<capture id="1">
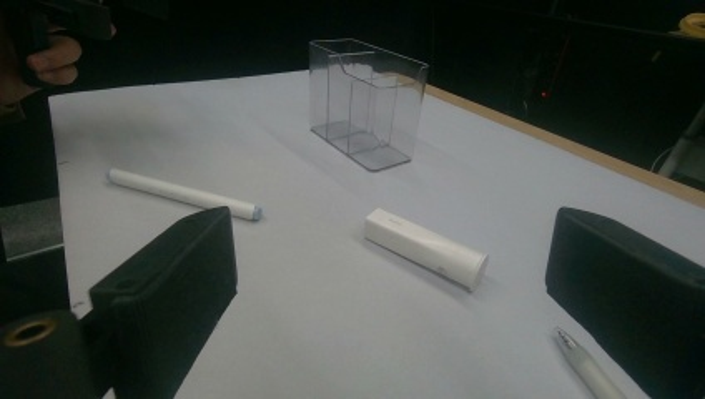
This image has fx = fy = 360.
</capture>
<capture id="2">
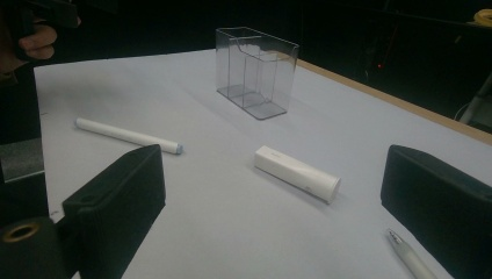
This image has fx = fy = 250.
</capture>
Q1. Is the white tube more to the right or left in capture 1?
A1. left

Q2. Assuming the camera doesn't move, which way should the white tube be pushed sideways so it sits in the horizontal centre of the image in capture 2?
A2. right

